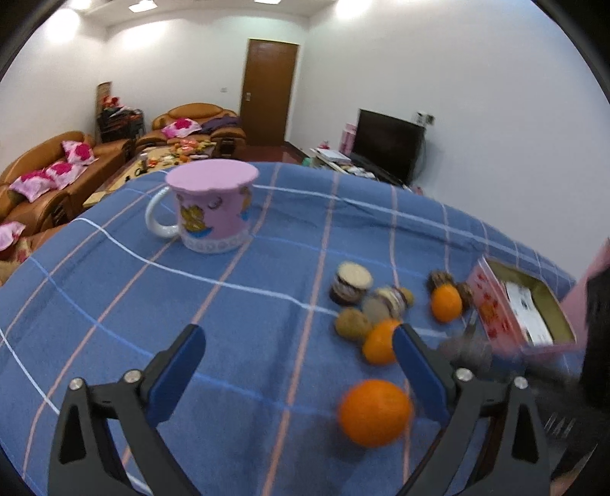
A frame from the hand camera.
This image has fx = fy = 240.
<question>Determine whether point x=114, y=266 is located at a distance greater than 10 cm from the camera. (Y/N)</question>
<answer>Y</answer>
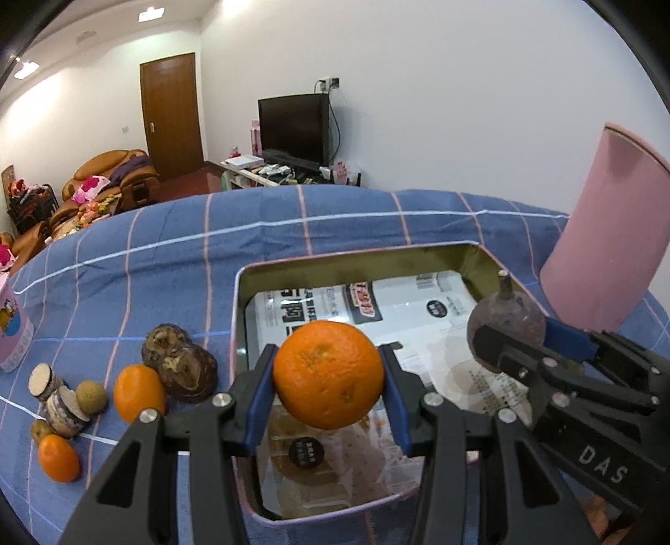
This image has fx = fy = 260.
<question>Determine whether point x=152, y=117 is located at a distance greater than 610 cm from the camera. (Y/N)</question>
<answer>N</answer>
